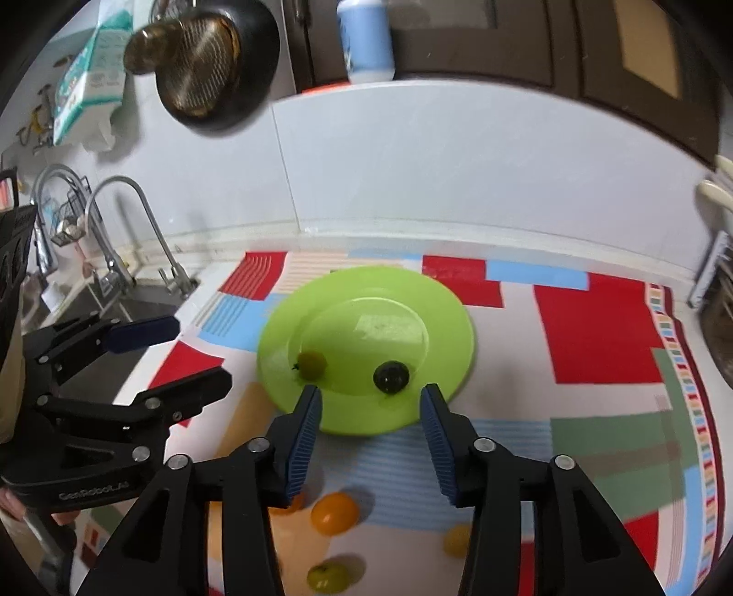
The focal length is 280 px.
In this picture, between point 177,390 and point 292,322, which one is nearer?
point 177,390

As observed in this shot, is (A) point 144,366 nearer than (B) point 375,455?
No

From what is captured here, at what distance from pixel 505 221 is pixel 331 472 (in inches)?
13.60

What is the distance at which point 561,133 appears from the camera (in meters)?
0.219

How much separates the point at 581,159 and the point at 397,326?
1.013ft

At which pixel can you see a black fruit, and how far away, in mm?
(391, 376), 227 mm

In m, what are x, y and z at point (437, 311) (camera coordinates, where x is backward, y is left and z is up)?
(-0.295, -0.071, 0.003)

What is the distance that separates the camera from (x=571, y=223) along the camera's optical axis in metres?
0.293

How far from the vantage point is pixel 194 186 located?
384mm

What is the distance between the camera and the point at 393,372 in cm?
22.8

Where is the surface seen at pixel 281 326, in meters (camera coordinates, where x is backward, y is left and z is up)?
(-0.301, 0.099, -0.012)

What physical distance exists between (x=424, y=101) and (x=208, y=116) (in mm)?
279

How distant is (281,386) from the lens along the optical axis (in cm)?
24.3

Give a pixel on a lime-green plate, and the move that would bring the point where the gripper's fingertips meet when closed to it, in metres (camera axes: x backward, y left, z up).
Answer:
(367, 312), offset (-0.188, 0.005, 0.040)

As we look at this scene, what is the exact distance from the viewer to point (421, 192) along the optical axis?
0.328 meters

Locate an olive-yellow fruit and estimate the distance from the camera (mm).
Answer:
[312, 365], 248 mm

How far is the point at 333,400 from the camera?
23.8 cm

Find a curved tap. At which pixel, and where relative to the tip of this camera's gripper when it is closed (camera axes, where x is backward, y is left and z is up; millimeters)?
(154, 224), offset (-208, 347, 181)

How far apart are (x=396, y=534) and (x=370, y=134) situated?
0.395 m

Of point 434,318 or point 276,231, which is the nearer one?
point 434,318

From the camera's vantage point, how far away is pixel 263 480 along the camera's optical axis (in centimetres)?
6.6
